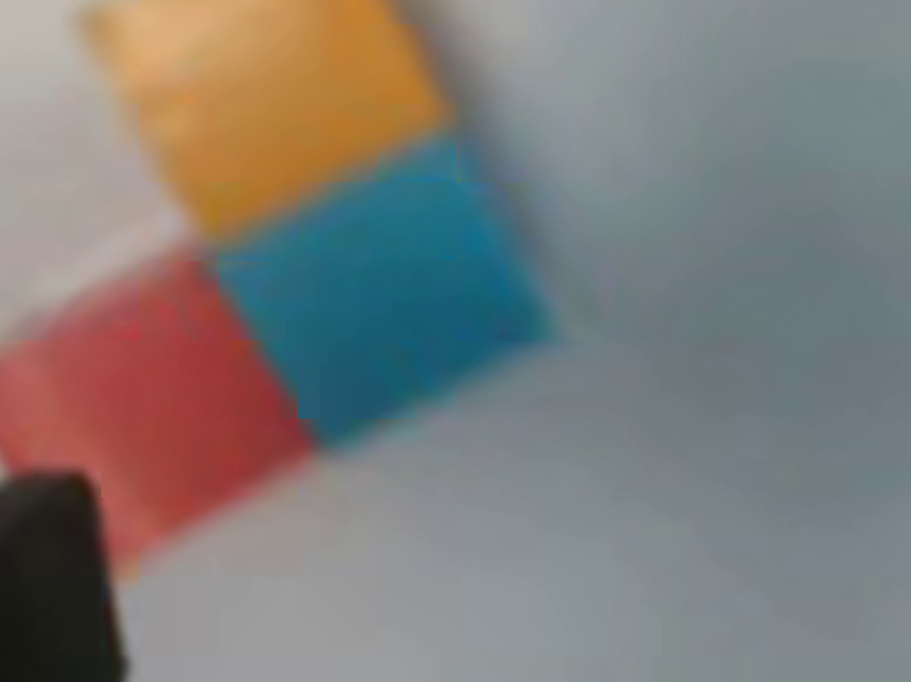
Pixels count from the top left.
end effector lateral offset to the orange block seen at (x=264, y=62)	left by 0.055 meters
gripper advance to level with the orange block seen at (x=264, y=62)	0.109 meters
